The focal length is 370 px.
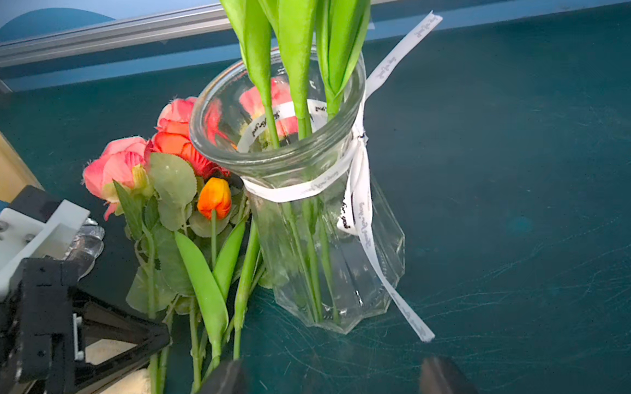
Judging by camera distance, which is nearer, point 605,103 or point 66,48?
point 605,103

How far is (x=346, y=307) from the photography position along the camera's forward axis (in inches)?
10.51

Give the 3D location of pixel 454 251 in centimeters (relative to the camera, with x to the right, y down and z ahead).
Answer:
(12.1, 4.3, 31.7)

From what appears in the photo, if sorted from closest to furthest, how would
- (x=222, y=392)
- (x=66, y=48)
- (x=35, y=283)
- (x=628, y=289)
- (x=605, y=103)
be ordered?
(x=222, y=392), (x=35, y=283), (x=628, y=289), (x=605, y=103), (x=66, y=48)

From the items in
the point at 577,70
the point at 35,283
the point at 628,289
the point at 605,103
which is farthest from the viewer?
the point at 577,70

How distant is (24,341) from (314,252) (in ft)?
0.520

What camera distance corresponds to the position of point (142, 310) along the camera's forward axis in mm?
351

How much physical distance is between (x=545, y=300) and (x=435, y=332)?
0.281 feet

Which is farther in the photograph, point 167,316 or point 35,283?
point 167,316

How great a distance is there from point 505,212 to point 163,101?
51.0 cm

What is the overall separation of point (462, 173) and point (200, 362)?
28.8cm

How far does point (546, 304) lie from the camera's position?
27.4 cm

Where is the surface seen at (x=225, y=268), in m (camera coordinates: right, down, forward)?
(-0.082, 0.060, 0.342)

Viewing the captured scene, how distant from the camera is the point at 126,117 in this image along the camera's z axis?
0.578m

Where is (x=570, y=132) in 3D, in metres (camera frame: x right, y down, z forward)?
(0.258, -0.061, 0.360)

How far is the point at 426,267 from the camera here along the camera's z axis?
31.4 centimetres

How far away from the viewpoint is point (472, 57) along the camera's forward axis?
0.467 meters

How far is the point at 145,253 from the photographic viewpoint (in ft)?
1.193

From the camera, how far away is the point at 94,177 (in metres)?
0.384

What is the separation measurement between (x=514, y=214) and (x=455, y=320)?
0.107 m

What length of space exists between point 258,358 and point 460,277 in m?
0.175

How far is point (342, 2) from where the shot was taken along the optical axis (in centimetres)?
16.2

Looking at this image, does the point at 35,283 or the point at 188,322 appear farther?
the point at 188,322
